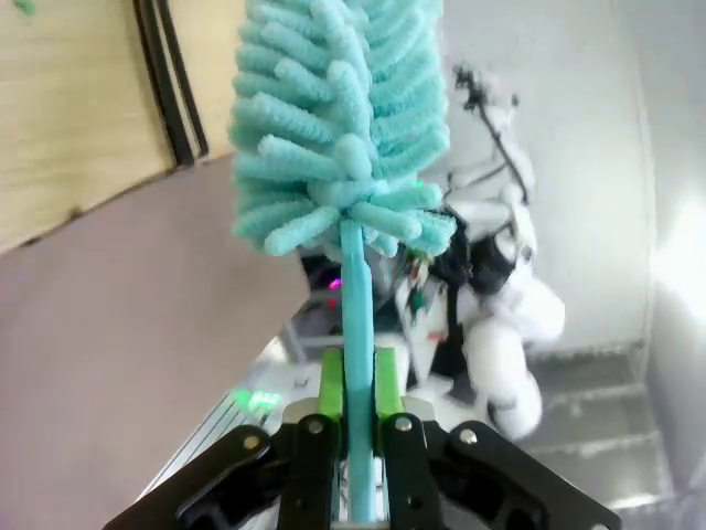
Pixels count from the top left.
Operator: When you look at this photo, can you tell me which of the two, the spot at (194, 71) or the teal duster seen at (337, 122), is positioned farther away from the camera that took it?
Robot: spot at (194, 71)
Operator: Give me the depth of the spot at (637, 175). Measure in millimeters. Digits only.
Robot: 2617
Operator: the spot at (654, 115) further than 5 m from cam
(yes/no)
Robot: No.
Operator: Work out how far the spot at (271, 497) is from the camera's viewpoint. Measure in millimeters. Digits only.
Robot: 97
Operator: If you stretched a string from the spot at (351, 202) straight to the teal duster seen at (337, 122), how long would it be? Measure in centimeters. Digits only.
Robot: 2.6
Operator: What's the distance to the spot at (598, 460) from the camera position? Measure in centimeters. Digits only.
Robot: 249.7
